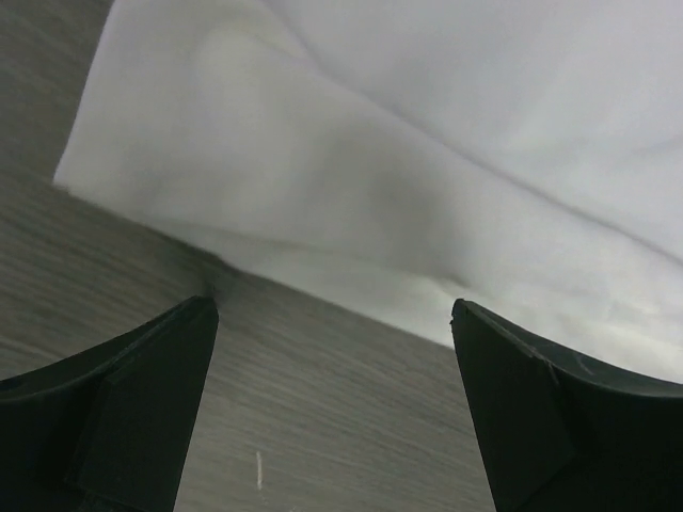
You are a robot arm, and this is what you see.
gripper advance needed to reach the white cloth seen at [395, 159]: 4.2 cm
end effector lateral offset to the white cloth seen at [395, 159]: right by 2.3 cm
